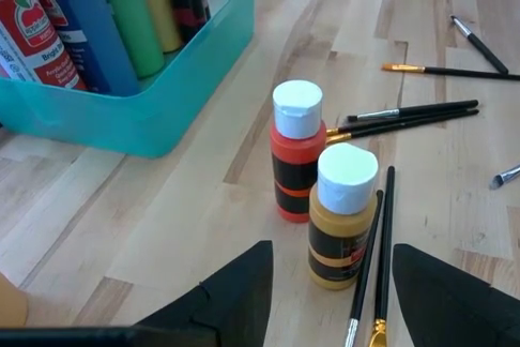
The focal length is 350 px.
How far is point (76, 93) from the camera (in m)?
0.251
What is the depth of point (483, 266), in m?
0.227
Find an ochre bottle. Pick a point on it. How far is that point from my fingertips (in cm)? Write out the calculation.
Where the fingertips would meet: pixel (334, 256), depth ≈ 11.0 cm
Ochre bottle: pixel (343, 196), depth ≈ 15.8 cm
Ahead = object depth - fingertip depth = 15.8 - 11.0 = 4.8 cm
Right of the fingertips ≈ 0.9 cm
Down from the fingertips ≈ -1.9 cm
Distance = √(ahead² + right² + down²) = √(4.8² + 0.9² + (-1.9)²) = 5.2 cm
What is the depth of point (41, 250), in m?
0.246
